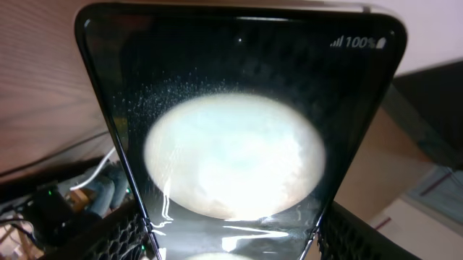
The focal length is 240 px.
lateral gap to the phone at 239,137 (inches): right 0.1
